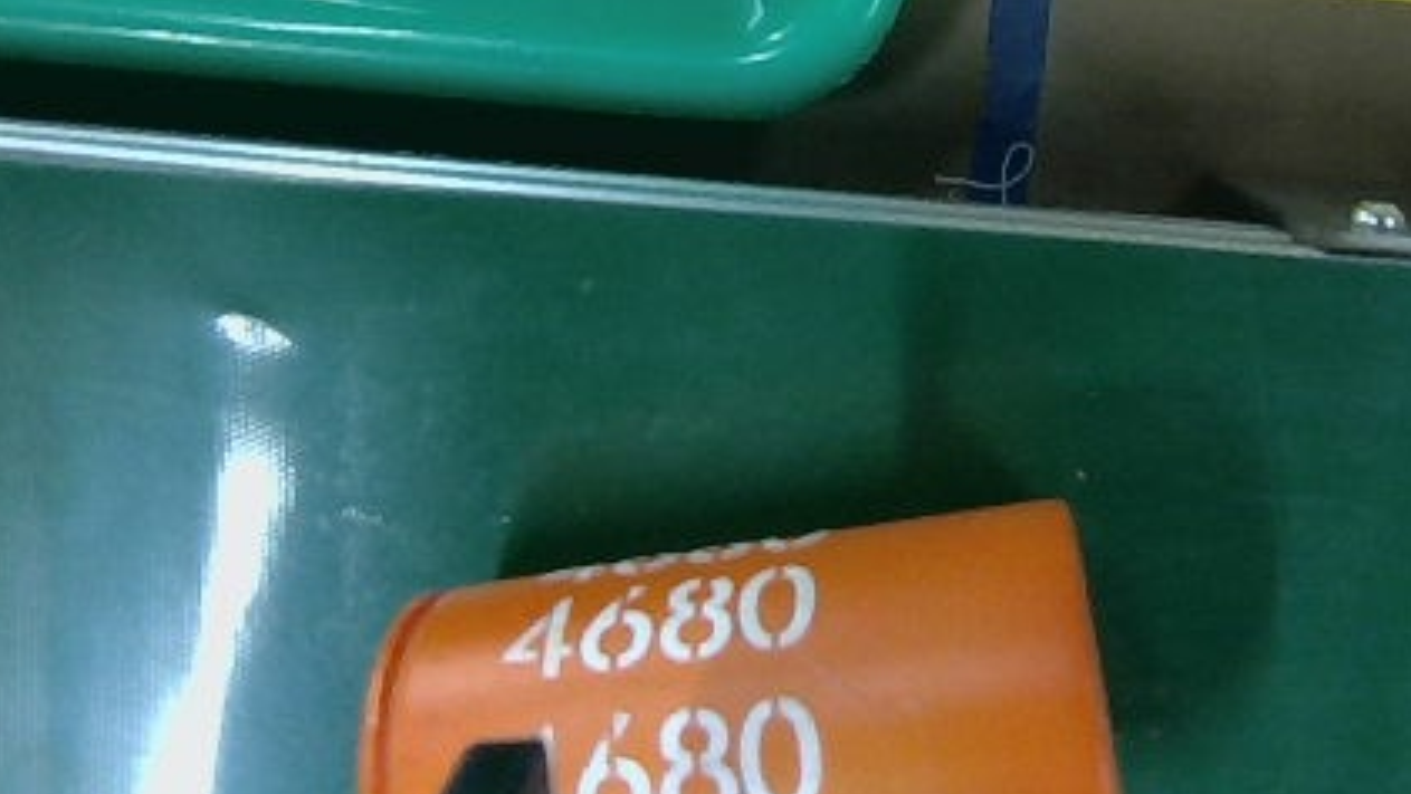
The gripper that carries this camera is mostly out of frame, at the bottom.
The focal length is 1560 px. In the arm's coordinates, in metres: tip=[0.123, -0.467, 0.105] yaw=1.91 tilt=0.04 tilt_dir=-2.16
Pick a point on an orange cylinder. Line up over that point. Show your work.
Orange cylinder: pixel (832, 742)
Spot straight below the gripper: (1014, 749)
Error right in the image ≈ -0.019 m
Error up in the image ≈ 0.000 m
Image right, in the arm's axes = (cos(yaw), sin(yaw)) = (cos(1.91), sin(1.91)) = (-0.333, 0.943)
Image up, in the arm's axes = (-sin(yaw), cos(yaw)) = (-0.943, -0.333)
Move = error right · image right + error up · image up = -0.019 · (-0.333, 0.943) + 0.000 · (-0.943, -0.333) = (0.006, -0.018) m
Goal = tip + move = (0.123, -0.467) + (0.006, -0.018) = (0.129, -0.485) m
Distance to move = √(0.006² + (-0.018)²) = 0.019 m
Already lined up (within 0.02 m)? 0.019 < 0.02, so yes
